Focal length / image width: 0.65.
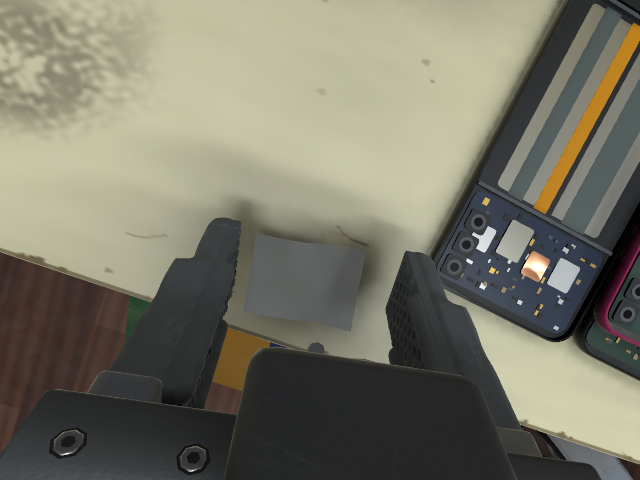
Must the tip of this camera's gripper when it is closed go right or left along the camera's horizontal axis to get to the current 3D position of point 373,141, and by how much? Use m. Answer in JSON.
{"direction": "right", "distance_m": 0.024}

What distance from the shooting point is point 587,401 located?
8.00 inches

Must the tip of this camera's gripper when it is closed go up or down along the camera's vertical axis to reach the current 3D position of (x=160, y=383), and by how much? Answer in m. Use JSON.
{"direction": "down", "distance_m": 0.018}

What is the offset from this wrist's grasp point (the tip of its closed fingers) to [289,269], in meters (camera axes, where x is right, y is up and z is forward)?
(-0.012, -0.003, 0.027)

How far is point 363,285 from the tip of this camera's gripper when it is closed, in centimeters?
4.0

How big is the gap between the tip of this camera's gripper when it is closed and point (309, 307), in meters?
0.037

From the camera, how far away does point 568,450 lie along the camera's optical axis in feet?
2.367

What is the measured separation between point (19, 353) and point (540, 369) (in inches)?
41.49

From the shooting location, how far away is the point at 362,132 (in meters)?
0.184

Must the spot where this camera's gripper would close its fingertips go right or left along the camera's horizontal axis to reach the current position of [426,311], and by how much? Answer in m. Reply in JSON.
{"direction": "right", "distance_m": 0.032}

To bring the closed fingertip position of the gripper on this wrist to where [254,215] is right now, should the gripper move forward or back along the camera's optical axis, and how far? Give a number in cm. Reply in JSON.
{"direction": "forward", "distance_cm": 2.6}

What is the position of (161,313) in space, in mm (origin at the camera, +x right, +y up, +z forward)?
(-38, -17, 100)

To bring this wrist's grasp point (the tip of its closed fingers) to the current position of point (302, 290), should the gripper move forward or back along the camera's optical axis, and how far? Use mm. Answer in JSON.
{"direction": "forward", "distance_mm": 29}

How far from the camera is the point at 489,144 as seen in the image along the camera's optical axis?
0.603 feet

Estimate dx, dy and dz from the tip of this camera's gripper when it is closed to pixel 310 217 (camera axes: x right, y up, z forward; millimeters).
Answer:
(-3, 20, 28)

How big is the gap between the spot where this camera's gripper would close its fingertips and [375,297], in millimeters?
45

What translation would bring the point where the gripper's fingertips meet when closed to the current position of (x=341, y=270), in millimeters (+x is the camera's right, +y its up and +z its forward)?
(10, -3, 29)

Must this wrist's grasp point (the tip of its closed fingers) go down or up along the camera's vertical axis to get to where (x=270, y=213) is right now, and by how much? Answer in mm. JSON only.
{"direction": "up", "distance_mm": 22}

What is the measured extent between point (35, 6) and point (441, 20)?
166 mm

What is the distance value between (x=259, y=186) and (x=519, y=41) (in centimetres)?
12.9
